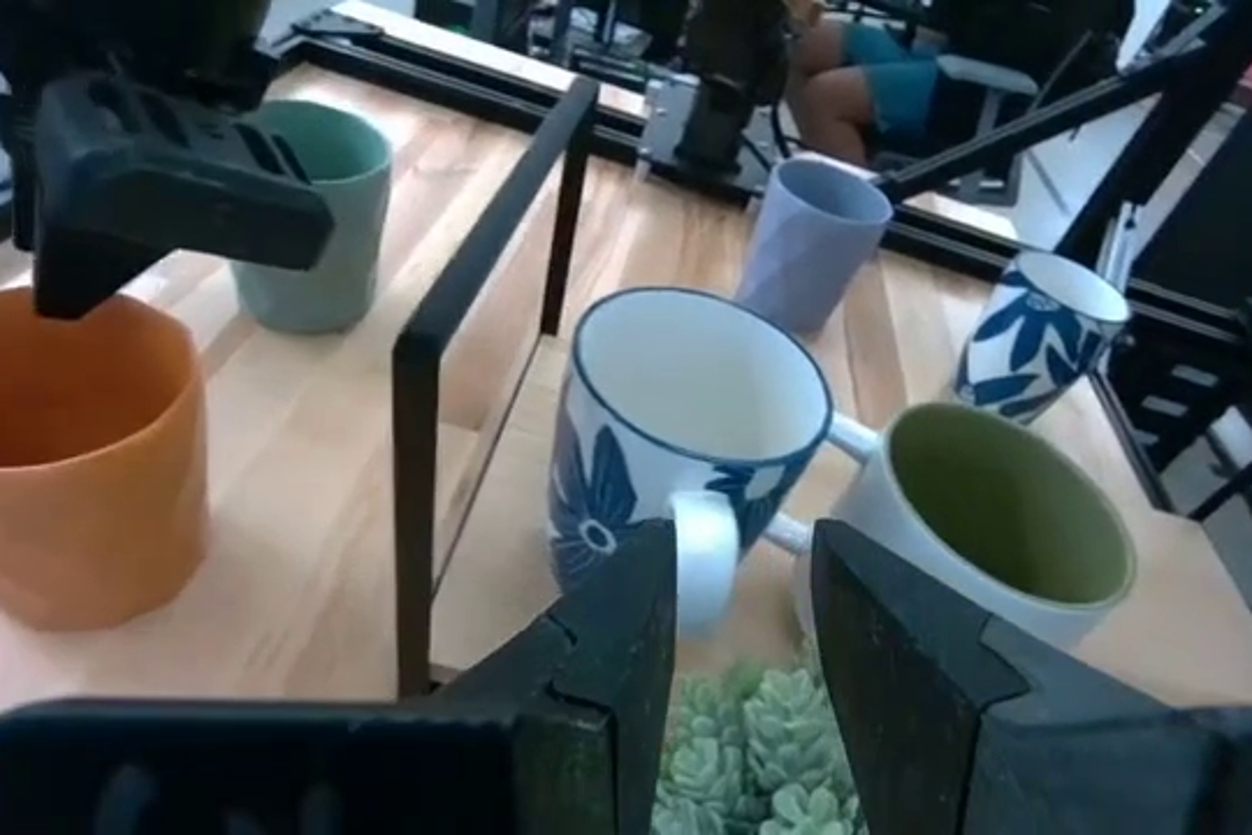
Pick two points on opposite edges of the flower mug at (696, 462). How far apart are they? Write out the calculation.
Actual span ≈ 7.4 cm
Opposite edges: (557, 414), (785, 494)
Span in pixels = sqrt((785 - 557)^2 + (494 - 414)^2) = 242 px
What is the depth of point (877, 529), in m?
0.256
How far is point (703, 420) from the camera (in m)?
0.256
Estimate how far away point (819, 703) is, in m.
0.184
